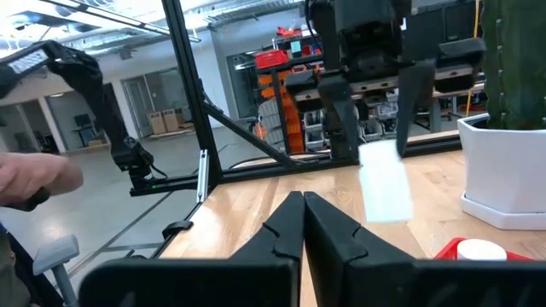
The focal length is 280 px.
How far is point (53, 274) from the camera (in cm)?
65.2
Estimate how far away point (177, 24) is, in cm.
68.2
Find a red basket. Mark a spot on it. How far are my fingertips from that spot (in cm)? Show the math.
Where the fingertips would meet: at (300, 201), depth ≈ 10.9 cm
Red basket: at (270, 59), depth ≈ 235.8 cm
Forward = object depth − fingertip depth = 235.8 − 10.9 = 224.9 cm
Right of the fingertips ≈ -4.6 cm
Down from the fingertips ≈ -83.5 cm
Distance = √(forward² + right² + down²) = √(224.9² + (-4.6)² + (-83.5)²) = 239.9 cm
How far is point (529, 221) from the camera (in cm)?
35.9
